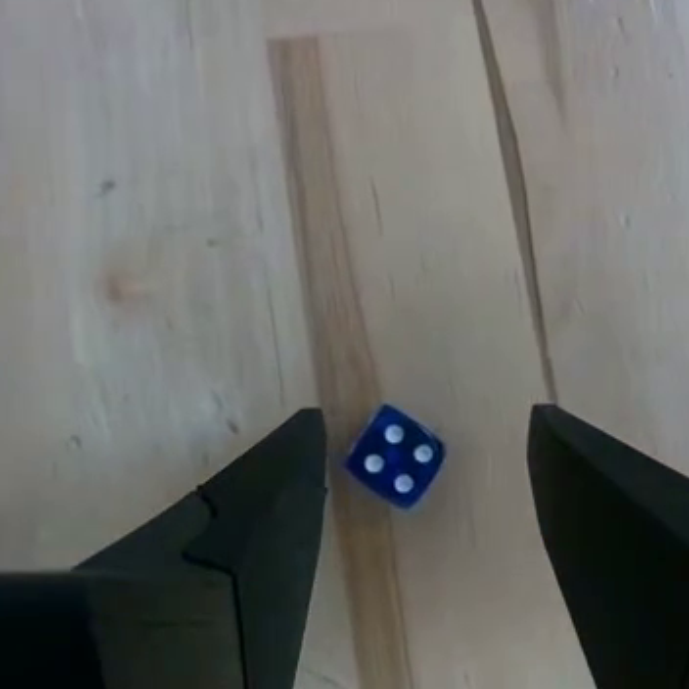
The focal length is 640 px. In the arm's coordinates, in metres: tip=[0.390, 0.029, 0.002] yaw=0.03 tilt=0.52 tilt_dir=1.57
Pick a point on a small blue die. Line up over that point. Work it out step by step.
Small blue die: at (394, 462)
Spot straight below the gripper: (443, 446)
Offset right in the picture: about -0.008 m
Offset up in the picture: about -0.003 m
Picture right, in the arm's axes = (cos(yaw), sin(yaw)) = (cos(0.03), sin(0.03)) = (1.000, 0.030)
Picture up, in the arm's axes = (-sin(yaw), cos(yaw)) = (-0.030, 1.000)
Move = offset right * picture right + offset up * picture up = -0.008 * (1.000, 0.030) + (-0.003) * (-0.030, 1.000) = (-0.008, -0.003) m
Goal = tip + move = (0.390, 0.029) + (-0.008, -0.003) = (0.382, 0.026) m
Distance to move = sqrt((-0.008)^2 + (-0.003)^2) = 0.009 m
Already lined up (within 0.02 m)? 0.009 < 0.02, so yes
